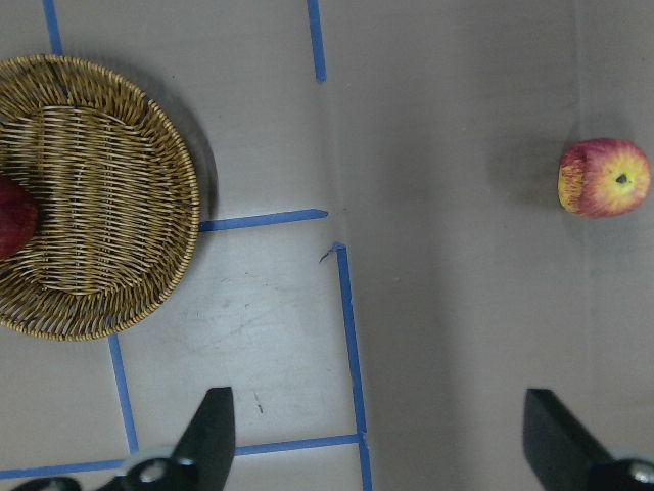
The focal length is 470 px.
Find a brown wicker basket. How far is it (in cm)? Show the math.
Pixel: (103, 163)
Edges: (99, 67), (99, 337)
Size in the image = 337 - 67 = 270 px
True size ≈ 23.9 cm
Depth = focal length * true size / size in the image = 470 * 23.9 / 270 = 41.6 cm
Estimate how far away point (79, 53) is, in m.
0.435
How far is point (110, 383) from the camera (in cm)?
48.1
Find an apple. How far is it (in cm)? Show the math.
Pixel: (603, 171)
Edges: (604, 138), (604, 216)
Size in the image = 216 - 138 = 78 px
True size ≈ 6.8 cm
Depth = focal length * true size / size in the image = 470 * 6.8 / 78 = 41.0 cm
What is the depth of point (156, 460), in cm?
10.7
